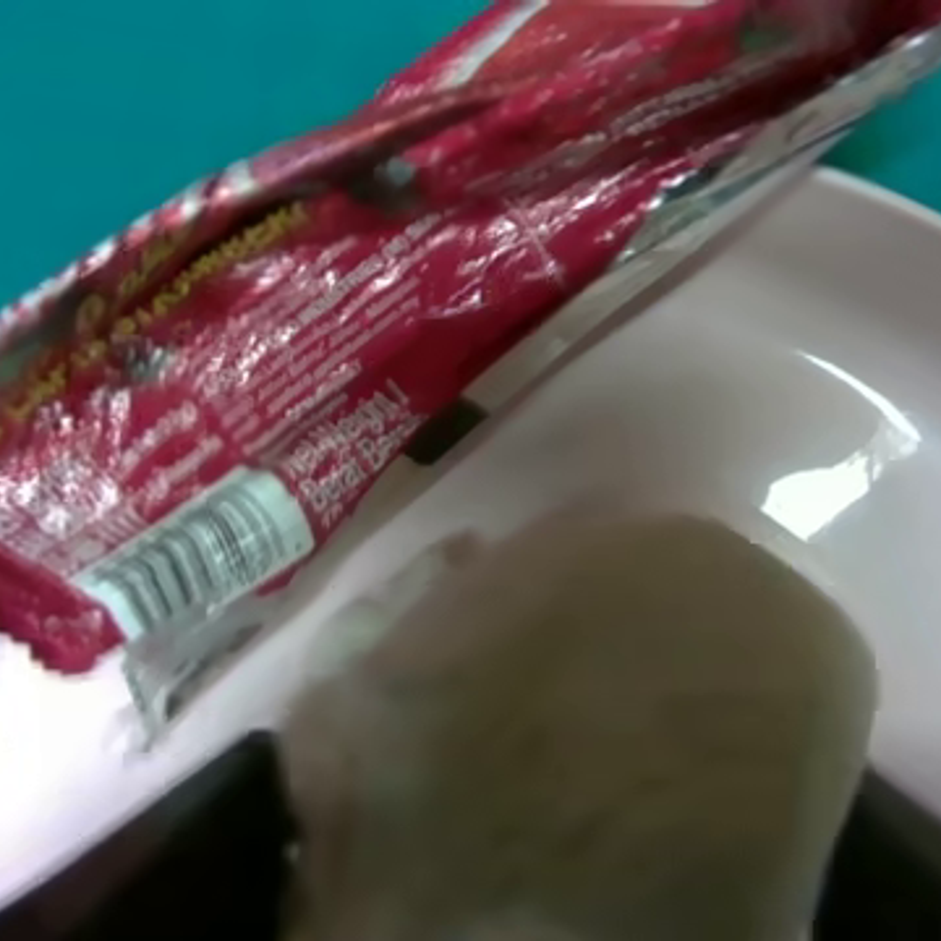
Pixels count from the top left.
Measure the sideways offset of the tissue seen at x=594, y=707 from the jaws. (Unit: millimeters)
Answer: Roughly 7 mm right for the tissue seen at x=594, y=707.
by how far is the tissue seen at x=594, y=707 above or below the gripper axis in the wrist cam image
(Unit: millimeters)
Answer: Go 7 mm up.
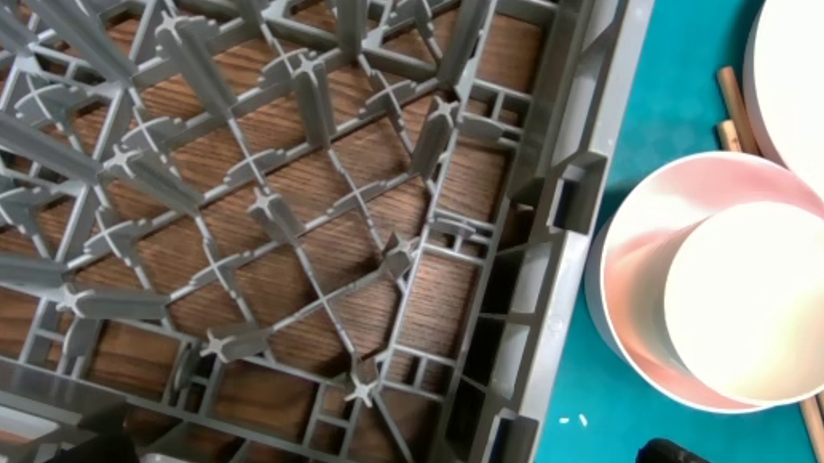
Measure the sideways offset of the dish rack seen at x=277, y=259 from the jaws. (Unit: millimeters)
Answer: Roughly 57 mm left for the dish rack seen at x=277, y=259.
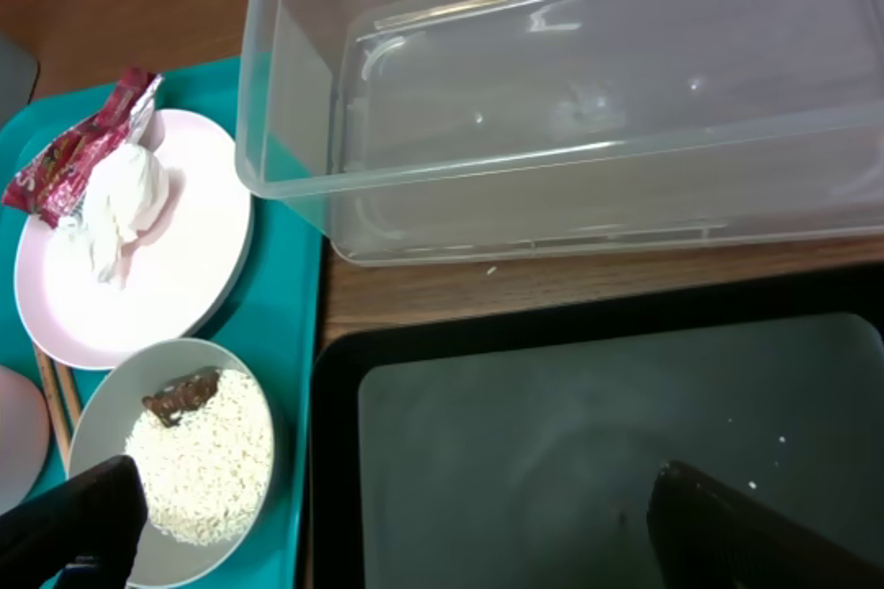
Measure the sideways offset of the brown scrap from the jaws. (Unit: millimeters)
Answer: Roughly 116 mm left for the brown scrap.
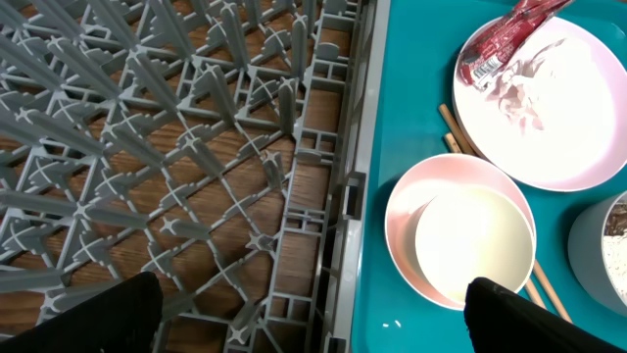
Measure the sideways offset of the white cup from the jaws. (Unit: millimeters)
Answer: Roughly 104 mm right for the white cup.
